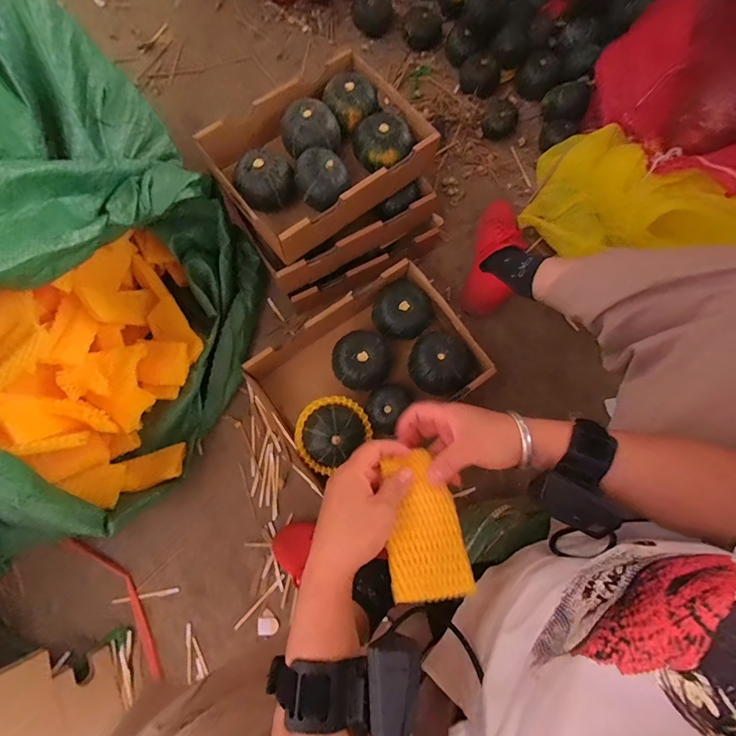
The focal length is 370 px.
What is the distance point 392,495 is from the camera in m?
0.310

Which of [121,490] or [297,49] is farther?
[297,49]

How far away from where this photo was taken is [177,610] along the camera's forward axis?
23.12 inches

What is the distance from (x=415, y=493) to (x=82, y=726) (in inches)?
24.58

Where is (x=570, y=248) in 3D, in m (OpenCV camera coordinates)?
(0.381, -0.225, 0.691)

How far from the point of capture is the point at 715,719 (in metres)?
0.160

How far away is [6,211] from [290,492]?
0.514 m

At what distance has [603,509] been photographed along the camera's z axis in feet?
1.039

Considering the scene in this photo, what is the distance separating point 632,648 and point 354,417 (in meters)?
0.387

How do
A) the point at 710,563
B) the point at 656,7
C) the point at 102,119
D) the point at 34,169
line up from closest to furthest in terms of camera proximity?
the point at 710,563 < the point at 34,169 < the point at 102,119 < the point at 656,7

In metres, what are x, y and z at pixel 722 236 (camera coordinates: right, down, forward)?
(0.533, -0.198, 0.553)

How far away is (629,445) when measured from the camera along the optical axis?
328 mm

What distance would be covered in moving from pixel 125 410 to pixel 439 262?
0.619 meters

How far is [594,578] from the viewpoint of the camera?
0.876 feet

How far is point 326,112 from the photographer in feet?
1.911

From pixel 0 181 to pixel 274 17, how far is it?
2.959 ft

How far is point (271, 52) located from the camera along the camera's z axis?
0.944 metres

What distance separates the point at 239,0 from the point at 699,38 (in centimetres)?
104.9

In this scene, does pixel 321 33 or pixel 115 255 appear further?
pixel 321 33

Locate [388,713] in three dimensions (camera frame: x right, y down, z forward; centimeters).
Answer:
(1.3, 22.3, 23.7)

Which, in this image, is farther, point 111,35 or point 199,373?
point 111,35

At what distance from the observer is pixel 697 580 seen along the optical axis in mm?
202

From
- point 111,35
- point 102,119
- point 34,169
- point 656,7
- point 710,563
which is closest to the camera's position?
point 710,563
